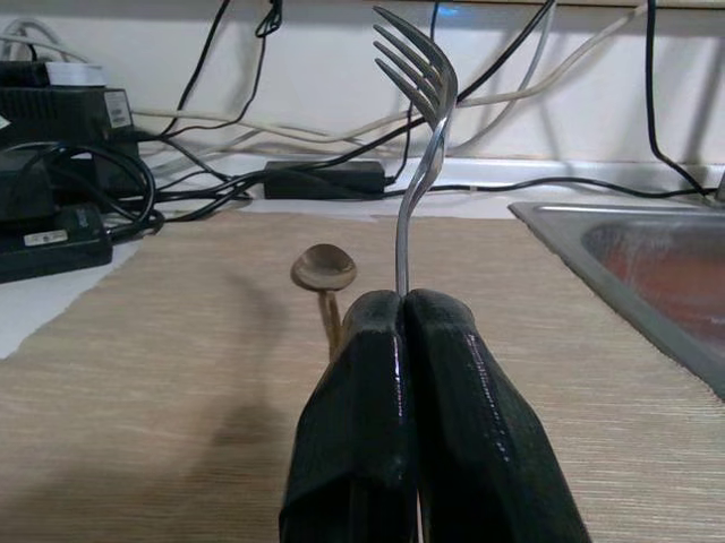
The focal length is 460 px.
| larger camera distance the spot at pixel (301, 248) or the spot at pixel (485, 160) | the spot at pixel (485, 160) |
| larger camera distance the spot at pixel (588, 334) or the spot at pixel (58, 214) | the spot at pixel (58, 214) |
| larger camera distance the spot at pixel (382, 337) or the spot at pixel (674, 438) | the spot at pixel (674, 438) |
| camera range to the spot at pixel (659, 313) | 28.0 cm |
